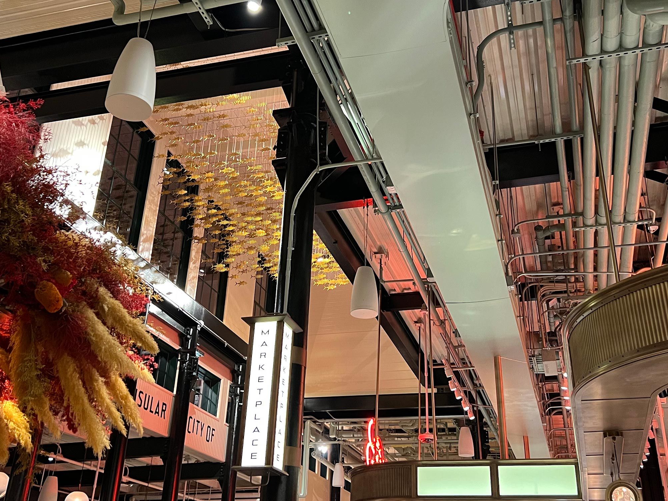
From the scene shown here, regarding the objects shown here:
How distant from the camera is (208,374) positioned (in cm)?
1060

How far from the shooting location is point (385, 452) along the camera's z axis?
68.3 ft

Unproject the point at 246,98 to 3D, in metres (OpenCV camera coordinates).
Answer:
(-0.96, -1.68, 7.33)

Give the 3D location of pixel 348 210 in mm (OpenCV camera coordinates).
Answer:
(179, -479, 8015)

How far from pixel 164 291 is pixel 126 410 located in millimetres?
6012

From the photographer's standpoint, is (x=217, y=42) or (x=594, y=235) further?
(x=594, y=235)

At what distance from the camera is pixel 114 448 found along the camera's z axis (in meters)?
7.75

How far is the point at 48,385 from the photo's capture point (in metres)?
2.51

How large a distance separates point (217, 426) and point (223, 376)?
806 millimetres

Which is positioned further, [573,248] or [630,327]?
[573,248]

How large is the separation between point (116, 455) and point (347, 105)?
17.9 feet

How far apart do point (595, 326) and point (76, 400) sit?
2028mm

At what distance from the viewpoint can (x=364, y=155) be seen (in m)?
4.70

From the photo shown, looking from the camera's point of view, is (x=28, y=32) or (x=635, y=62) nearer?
(x=635, y=62)

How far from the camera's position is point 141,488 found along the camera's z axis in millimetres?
14801

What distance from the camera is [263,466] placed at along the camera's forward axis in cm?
409

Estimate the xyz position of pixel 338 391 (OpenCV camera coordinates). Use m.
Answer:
(0.10, 3.06, 14.30)

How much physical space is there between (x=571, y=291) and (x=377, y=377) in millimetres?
3204

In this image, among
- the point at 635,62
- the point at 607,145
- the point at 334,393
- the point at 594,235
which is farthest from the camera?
the point at 334,393

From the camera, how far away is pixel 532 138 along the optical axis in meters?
5.29

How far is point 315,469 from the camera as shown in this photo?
18.0 m

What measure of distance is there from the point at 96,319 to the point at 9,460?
4.17 m

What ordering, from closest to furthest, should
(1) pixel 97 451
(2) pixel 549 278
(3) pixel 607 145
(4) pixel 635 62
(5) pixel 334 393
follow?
1. (1) pixel 97 451
2. (4) pixel 635 62
3. (3) pixel 607 145
4. (2) pixel 549 278
5. (5) pixel 334 393
